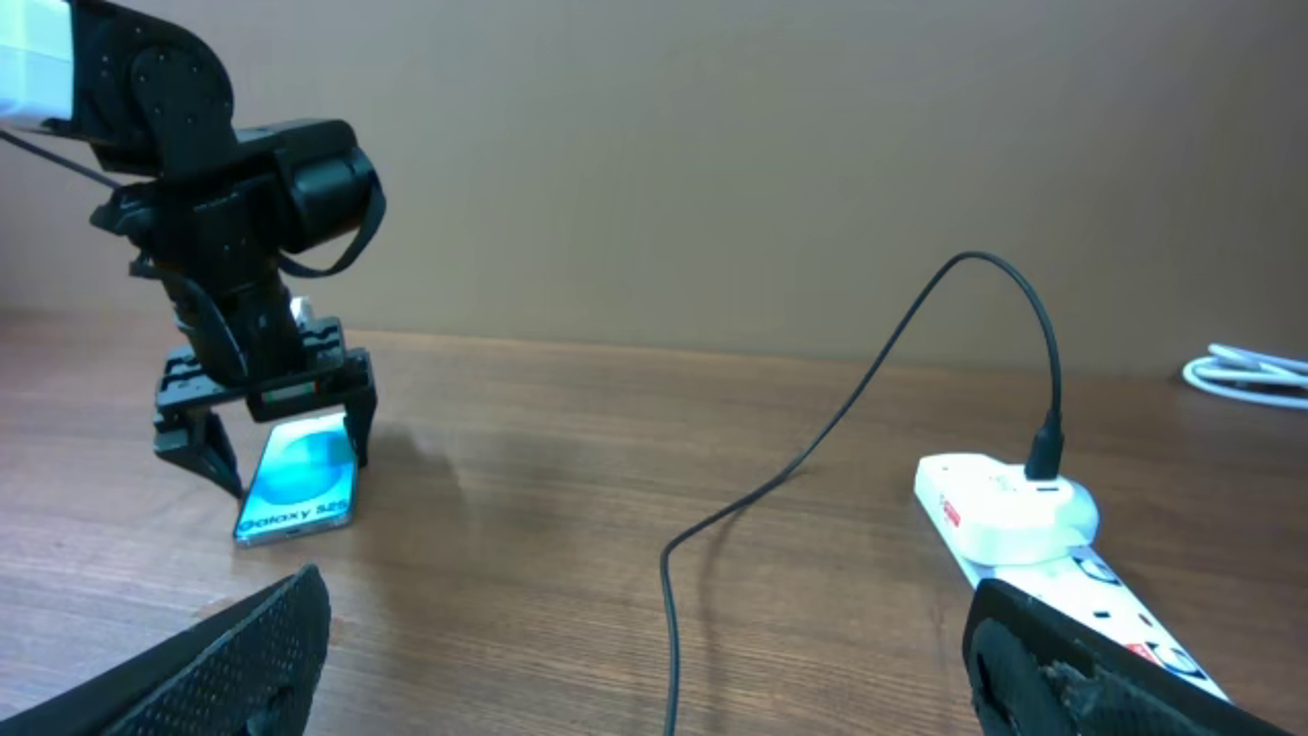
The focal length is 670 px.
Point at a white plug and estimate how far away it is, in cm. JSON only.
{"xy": [1010, 520], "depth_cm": 31.6}
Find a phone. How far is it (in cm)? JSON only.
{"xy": [297, 503], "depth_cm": 41.5}
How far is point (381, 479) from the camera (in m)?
0.456
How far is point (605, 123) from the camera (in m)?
0.568
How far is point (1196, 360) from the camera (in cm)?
54.5
